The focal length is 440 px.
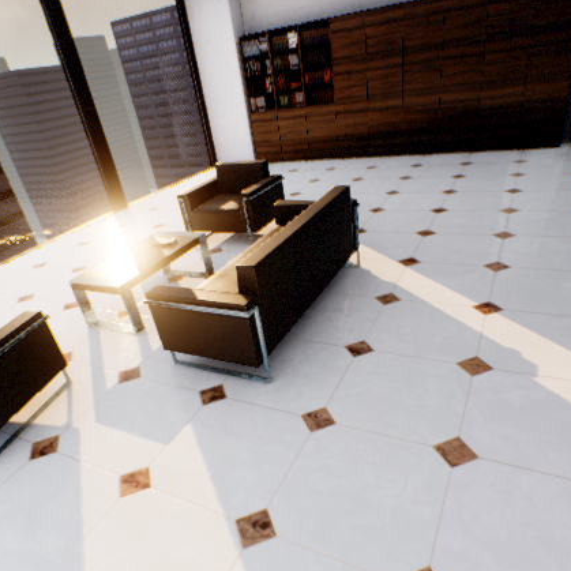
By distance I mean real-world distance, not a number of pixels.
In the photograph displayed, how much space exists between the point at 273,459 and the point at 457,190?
4953 millimetres

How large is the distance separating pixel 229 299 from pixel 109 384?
1.20 meters

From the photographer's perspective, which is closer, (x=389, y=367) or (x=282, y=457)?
(x=282, y=457)

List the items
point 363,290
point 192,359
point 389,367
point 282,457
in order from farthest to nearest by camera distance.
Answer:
point 363,290
point 192,359
point 389,367
point 282,457

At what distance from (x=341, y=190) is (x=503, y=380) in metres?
2.00

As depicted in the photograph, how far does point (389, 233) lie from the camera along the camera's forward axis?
4950 mm

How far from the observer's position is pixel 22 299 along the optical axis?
15.5 ft

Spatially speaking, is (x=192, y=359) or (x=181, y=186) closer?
(x=192, y=359)

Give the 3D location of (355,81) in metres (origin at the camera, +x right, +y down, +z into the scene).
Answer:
(1.19, -3.45, 8.12)

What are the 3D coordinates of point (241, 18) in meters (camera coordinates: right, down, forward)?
(-0.83, -4.89, 8.92)

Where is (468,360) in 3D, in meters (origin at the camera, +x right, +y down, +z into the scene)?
(1.17, 0.49, 2.76)

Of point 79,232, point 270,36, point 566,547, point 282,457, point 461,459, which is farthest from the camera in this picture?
point 270,36

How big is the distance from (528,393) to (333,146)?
280 inches

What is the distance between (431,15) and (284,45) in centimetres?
255

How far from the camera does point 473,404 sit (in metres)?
2.40

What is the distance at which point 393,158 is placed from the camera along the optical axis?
822 centimetres

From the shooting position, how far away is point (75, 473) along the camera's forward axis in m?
2.31

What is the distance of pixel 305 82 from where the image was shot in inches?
338

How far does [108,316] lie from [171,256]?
2.72 ft

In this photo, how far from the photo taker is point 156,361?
3239 millimetres

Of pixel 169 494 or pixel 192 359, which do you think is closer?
pixel 169 494

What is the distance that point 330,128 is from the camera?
8.65 metres

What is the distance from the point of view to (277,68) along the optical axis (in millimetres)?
8717
